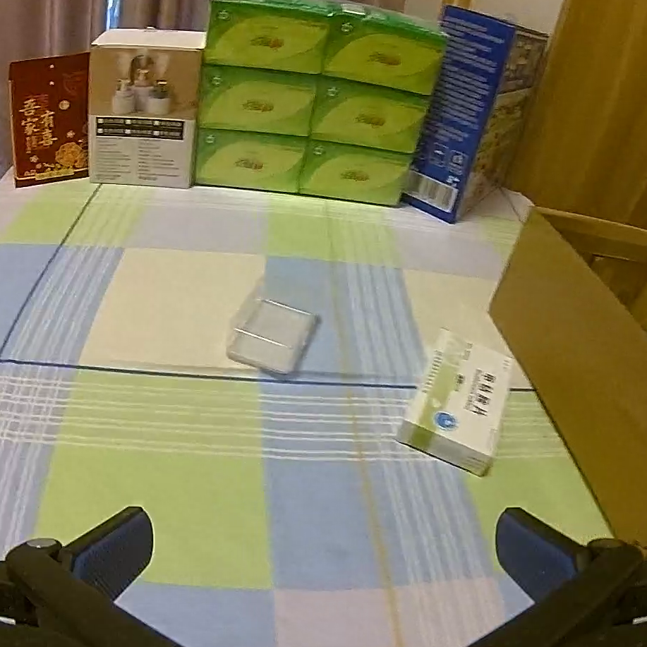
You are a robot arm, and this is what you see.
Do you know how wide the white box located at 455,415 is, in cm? About 6.8 cm
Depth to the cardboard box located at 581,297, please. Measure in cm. About 37.9 cm
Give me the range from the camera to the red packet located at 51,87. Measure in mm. About 465 mm
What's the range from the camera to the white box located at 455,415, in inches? About 14.9 in
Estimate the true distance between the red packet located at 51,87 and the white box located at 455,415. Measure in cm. About 54.5 cm
